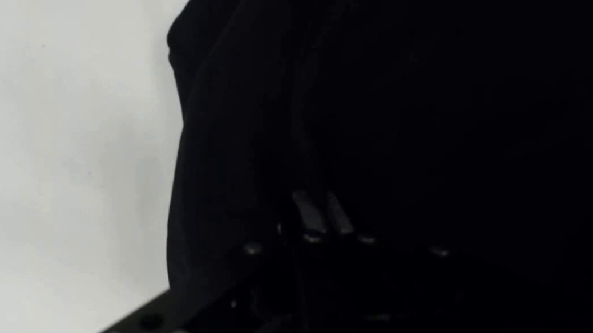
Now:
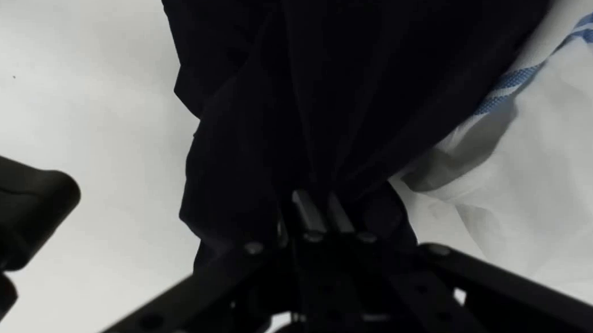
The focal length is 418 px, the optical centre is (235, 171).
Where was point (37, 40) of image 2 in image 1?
out of view
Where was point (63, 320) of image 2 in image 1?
out of view
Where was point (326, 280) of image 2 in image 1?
on the gripper
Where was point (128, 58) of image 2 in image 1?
[54, 137]
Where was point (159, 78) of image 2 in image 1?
[99, 166]
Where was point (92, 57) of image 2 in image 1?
[5, 136]
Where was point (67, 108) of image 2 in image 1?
out of view
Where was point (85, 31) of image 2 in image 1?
out of view
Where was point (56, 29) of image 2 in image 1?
out of view
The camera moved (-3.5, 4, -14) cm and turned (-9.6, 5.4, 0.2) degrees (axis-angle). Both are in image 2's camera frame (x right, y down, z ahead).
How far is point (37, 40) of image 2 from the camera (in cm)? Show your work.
In image 1: out of view, so can't triangulate
Estimated depth ≈ 37.0 cm
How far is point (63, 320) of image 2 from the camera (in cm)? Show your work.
In image 1: out of view, so can't triangulate
Estimated depth ≈ 52.0 cm
